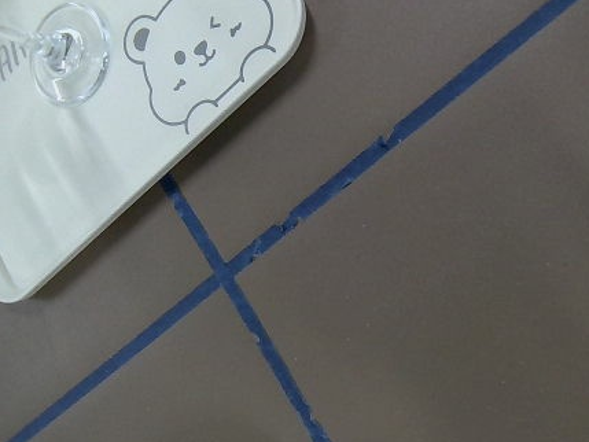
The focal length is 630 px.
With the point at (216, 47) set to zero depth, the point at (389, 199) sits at -6 cm.
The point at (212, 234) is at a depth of 40 cm.
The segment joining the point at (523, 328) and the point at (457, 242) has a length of 6 cm.
